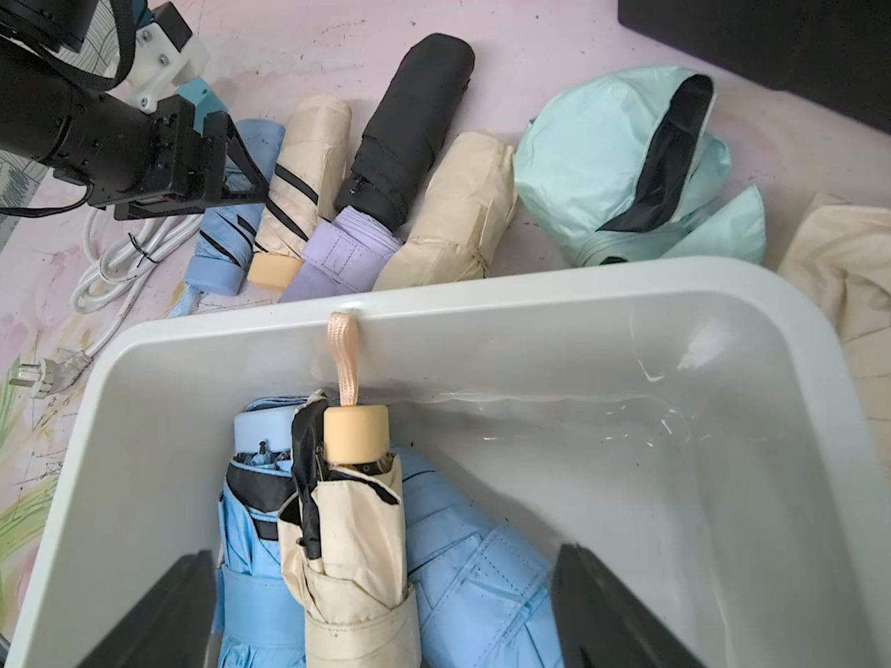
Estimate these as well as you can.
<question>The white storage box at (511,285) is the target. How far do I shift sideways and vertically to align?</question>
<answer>0.047 metres to the right / 0.019 metres up</answer>
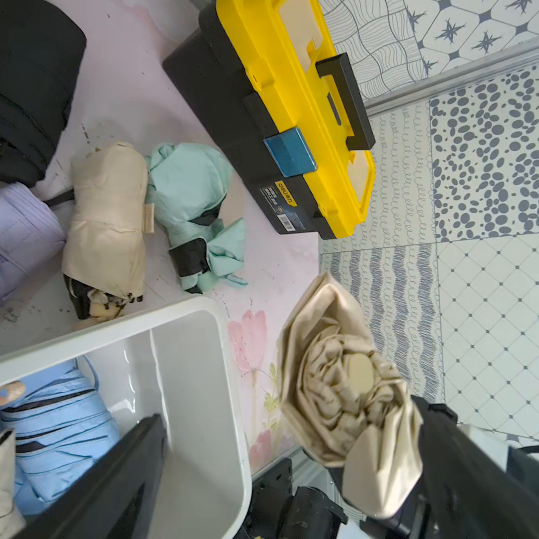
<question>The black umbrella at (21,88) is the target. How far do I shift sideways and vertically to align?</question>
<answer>0.225 metres to the left / 0.095 metres up</answer>
